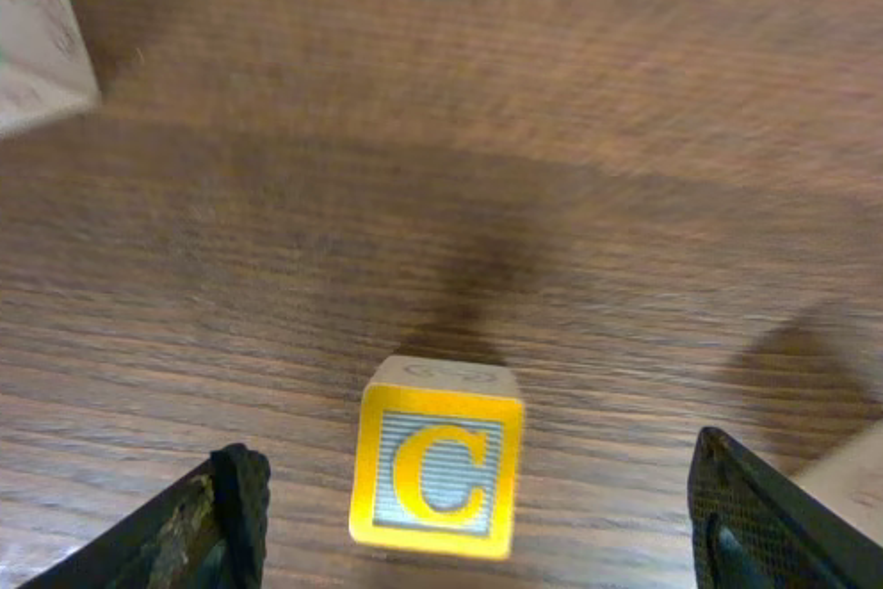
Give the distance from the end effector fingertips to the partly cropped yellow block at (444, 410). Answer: Close to 13 mm.
